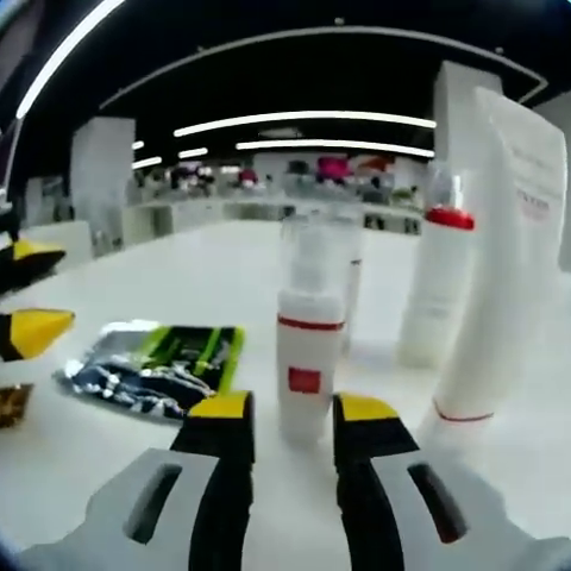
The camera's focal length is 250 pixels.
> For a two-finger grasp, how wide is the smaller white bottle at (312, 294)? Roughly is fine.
Approximately 3 cm.
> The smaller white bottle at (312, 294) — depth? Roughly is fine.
The camera is 10 cm from the smaller white bottle at (312, 294).
